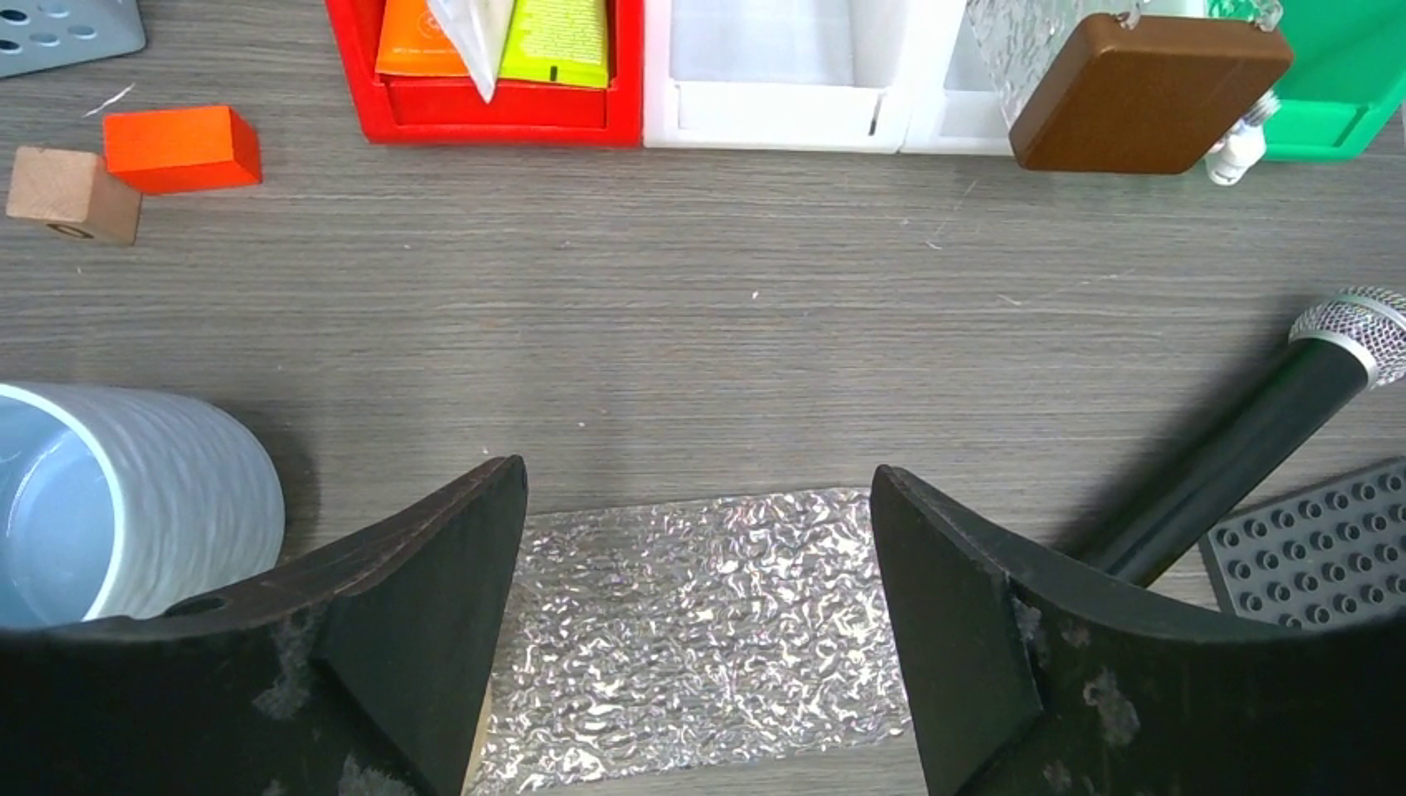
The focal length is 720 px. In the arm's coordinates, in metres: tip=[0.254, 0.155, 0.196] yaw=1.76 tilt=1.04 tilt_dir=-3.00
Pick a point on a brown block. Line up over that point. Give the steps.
Brown block: pixel (70, 198)
Spot straight below the gripper: (669, 497)
Gap right in the image ≈ -0.248 m
Gap up in the image ≈ 0.119 m
Image right, in the arm's axes = (cos(yaw), sin(yaw)) = (cos(1.76), sin(1.76)) = (-0.188, 0.982)
Image up, in the arm's axes = (-sin(yaw), cos(yaw)) = (-0.982, -0.188)
Move = gap right × image right + gap up × image up = -0.248 × (-0.188, 0.982) + 0.119 × (-0.982, -0.188) = (-0.070, -0.266) m
Goal = tip + move = (0.254, 0.155) + (-0.070, -0.266) = (0.184, -0.111) m
Length of the move = √((-0.070)² + (-0.266)²) = 0.275 m
Lined up before moving (within 0.02 m)? 0.275 ≥ 0.02, so no
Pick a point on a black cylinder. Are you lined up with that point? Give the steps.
Black cylinder: pixel (1310, 380)
Spot straight below the gripper: (669, 497)
Gap right in the image ≈ 0.303 m
Gap up in the image ≈ 0.056 m
Image right, in the arm's axes = (cos(yaw), sin(yaw)) = (cos(1.76), sin(1.76)) = (-0.188, 0.982)
Image up, in the arm's axes = (-sin(yaw), cos(yaw)) = (-0.982, -0.188)
Move = gap right × image right + gap up × image up = 0.303 × (-0.188, 0.982) + 0.056 × (-0.982, -0.188) = (-0.112, 0.287) m
Goal = tip + move = (0.254, 0.155) + (-0.112, 0.287) = (0.142, 0.442) m
Length of the move = √((-0.112)² + 0.287²) = 0.308 m
Lined up (within 0.02 m)? 0.308 ≥ 0.02, so no
